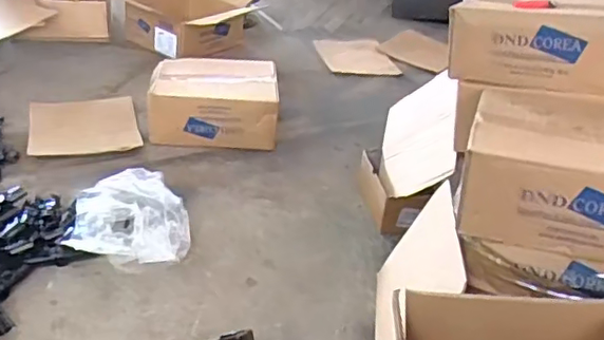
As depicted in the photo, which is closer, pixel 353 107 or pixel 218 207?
pixel 218 207

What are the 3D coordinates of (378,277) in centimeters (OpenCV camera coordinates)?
(15.2, 21.3, 125.4)

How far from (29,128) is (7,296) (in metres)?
0.648

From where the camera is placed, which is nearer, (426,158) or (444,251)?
(444,251)

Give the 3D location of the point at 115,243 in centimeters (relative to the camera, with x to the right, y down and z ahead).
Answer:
(-35.8, 14.1, 121.3)

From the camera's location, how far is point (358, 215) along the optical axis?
143.7 cm

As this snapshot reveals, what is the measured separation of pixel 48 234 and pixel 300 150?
0.740 meters

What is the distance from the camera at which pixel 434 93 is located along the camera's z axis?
1.320 metres

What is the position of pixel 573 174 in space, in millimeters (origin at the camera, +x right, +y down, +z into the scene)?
(377, 7, 869)

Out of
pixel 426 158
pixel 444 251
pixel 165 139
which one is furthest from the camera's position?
pixel 165 139

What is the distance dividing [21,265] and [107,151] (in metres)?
0.498

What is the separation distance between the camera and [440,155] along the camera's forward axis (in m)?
1.277

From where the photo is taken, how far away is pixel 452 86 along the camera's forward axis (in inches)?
49.05

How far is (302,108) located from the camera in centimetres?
201.4

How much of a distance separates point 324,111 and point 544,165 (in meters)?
1.179

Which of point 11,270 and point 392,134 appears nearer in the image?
point 11,270

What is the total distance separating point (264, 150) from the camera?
5.454 feet

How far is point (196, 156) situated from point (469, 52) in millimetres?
755

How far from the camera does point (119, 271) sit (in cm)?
118.2

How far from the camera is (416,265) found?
109.1cm

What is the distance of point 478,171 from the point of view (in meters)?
0.913

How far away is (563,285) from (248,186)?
0.809 m

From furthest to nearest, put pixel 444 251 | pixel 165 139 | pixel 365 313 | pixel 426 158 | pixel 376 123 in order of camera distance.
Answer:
pixel 376 123, pixel 165 139, pixel 426 158, pixel 365 313, pixel 444 251
